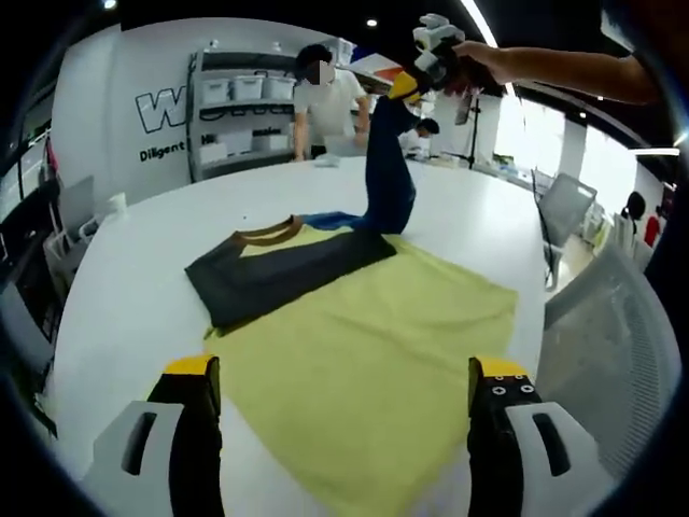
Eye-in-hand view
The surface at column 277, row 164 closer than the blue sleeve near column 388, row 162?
no
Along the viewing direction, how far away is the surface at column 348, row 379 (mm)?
Estimated at 185 mm.
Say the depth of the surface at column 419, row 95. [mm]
About 267 mm from the camera.
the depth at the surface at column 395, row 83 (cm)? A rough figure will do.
Somewhere near 25 cm.
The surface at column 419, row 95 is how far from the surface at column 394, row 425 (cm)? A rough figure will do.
Looks like 40 cm.
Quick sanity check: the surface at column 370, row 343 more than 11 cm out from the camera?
yes
